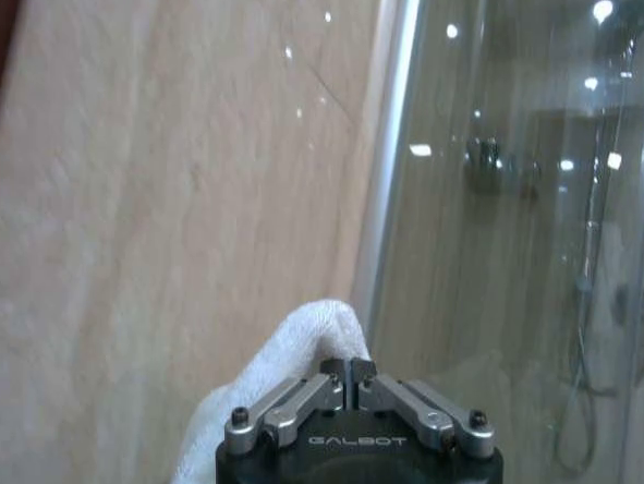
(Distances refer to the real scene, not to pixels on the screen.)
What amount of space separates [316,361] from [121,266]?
0.206m

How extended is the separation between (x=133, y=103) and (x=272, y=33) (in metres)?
0.181

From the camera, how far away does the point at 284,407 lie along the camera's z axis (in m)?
0.130

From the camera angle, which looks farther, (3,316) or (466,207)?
(466,207)

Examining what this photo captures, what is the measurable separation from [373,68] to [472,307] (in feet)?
1.117

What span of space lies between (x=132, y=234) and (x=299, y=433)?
240mm

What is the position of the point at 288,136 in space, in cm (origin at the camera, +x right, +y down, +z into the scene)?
(-4.3, -9.9, 45.1)

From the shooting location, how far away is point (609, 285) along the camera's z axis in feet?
1.499

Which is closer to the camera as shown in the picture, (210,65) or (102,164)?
(102,164)

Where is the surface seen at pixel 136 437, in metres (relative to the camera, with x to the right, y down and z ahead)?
(-0.169, 0.134, 0.321)

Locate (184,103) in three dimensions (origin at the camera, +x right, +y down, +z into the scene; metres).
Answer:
(-0.127, -0.096, 0.331)

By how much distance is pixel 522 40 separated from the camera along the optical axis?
1.956ft

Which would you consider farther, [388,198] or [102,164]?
[388,198]

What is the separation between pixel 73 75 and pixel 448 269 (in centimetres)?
50.1

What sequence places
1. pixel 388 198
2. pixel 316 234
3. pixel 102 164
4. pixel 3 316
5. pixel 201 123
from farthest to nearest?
pixel 388 198
pixel 316 234
pixel 201 123
pixel 102 164
pixel 3 316

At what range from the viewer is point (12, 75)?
23.2cm

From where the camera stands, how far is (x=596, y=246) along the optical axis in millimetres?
477

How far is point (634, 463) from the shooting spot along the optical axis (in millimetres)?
407

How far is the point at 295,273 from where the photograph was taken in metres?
0.487

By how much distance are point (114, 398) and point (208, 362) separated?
0.095 m

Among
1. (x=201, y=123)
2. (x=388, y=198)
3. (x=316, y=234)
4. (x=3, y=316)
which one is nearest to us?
(x=3, y=316)

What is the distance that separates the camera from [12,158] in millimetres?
235

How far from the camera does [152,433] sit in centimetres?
33.2
